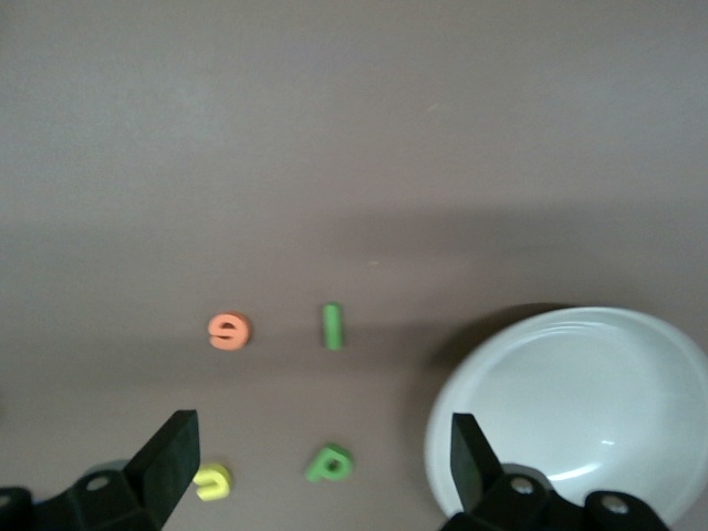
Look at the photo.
1. quick q: the point at 237,218 farther from cam than the point at 193,500? Yes or no?
no
2. So how far away from us is the point at 257,30 in this picture in mm? Number only.
253
3. Estimate depth: the point at 624,165. In mm, please. Number only.
272
4. Find the depth of the point at 306,258. In mm, please. Number only.
284
5. The point at 254,71: less than 200 mm from camera? Yes or no?
no
